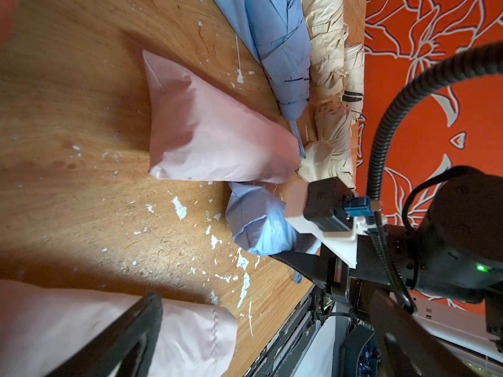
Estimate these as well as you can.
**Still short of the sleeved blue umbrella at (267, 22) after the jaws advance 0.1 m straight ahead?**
Yep

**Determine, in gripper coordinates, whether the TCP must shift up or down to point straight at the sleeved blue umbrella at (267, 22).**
Up

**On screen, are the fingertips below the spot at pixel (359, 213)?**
Yep

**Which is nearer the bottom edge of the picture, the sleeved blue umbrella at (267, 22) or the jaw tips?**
The jaw tips

